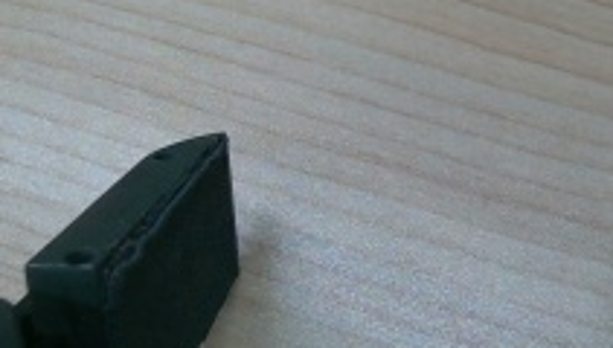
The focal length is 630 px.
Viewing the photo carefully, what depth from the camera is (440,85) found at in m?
0.117

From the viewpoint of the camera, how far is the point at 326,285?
10.5 cm

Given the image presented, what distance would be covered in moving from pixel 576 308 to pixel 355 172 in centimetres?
4.3

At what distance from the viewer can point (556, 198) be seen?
10.4 centimetres

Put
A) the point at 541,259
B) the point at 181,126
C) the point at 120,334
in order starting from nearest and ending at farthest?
the point at 120,334 → the point at 541,259 → the point at 181,126

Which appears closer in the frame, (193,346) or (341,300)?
(193,346)

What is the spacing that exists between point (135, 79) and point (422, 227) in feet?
0.205

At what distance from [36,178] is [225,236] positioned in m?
0.047

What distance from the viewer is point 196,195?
8.1 centimetres

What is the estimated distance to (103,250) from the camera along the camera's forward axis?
0.066 metres

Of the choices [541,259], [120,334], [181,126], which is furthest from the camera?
[181,126]

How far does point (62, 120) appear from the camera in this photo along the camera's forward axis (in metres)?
0.126

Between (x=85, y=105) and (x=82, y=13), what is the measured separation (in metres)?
0.023

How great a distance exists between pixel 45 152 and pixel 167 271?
6.0 cm

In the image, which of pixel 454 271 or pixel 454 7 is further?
pixel 454 7

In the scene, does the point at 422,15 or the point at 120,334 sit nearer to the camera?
the point at 120,334

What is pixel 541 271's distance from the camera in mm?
100

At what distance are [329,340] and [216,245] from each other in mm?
27

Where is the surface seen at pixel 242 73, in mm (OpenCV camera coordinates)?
(-12, -19, 125)

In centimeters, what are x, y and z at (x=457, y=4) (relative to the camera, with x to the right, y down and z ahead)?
(3.1, -3.5, 12.4)

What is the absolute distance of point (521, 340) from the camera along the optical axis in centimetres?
9.6

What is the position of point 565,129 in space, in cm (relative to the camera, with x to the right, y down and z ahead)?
(4.7, -0.8, 10.9)

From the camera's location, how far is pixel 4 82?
0.132 meters
